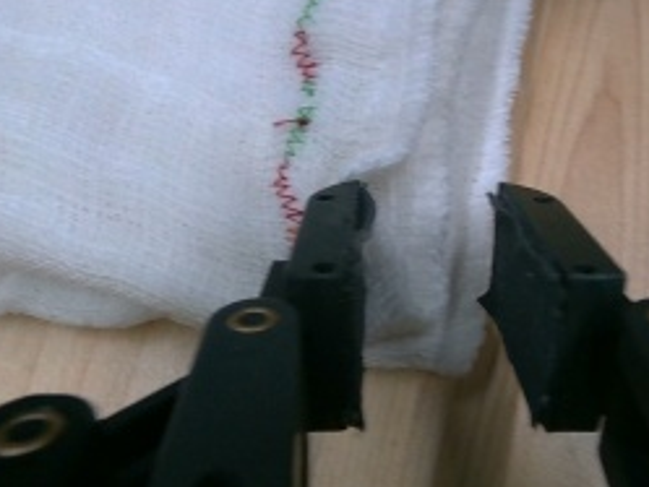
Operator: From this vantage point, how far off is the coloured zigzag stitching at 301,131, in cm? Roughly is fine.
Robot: 10 centimeters
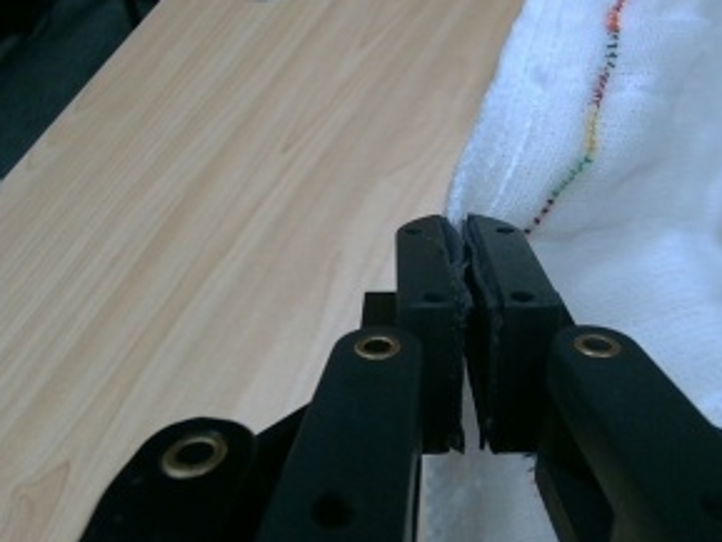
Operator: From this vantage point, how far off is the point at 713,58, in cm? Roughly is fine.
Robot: 21 centimeters
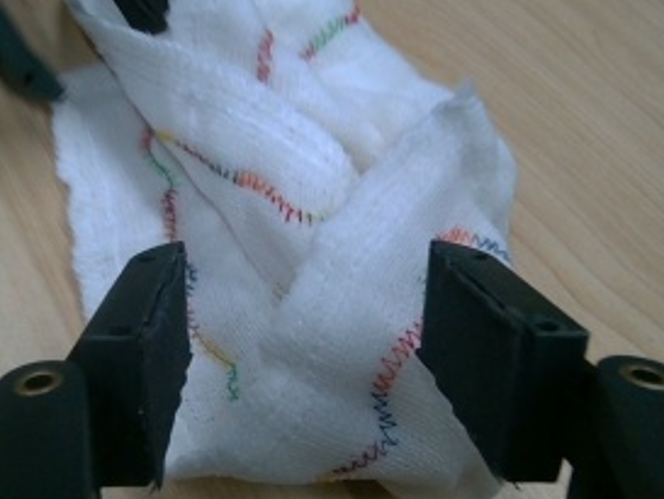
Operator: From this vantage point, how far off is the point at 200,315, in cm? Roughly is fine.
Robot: 14 centimeters
